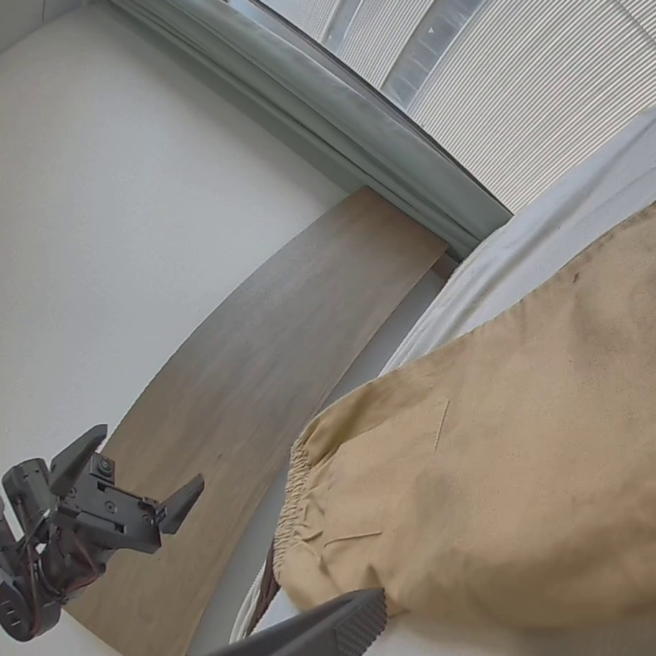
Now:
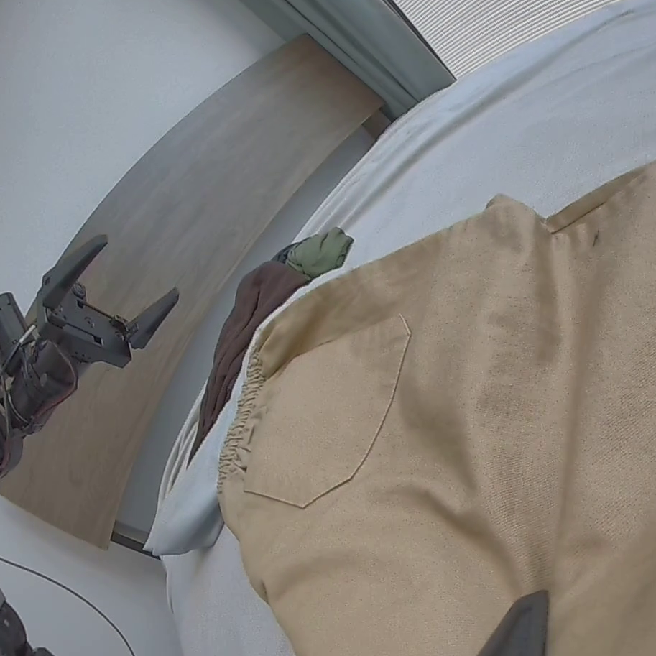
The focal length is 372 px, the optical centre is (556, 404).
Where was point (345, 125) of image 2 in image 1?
[414, 270]
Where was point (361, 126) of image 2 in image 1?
[430, 270]
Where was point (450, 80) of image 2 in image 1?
[508, 216]
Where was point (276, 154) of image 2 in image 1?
[350, 303]
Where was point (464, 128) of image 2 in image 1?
[521, 267]
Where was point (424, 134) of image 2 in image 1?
[485, 275]
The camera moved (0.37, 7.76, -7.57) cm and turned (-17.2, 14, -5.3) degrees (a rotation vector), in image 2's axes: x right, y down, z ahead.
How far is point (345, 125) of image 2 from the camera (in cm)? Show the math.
In image 1: (414, 270)
Lens distortion: too large to triangulate
Depth by eye: about 90.9 cm
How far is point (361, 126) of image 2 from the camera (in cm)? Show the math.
In image 1: (430, 270)
Lens distortion: too large to triangulate
Depth by eye: about 98.7 cm
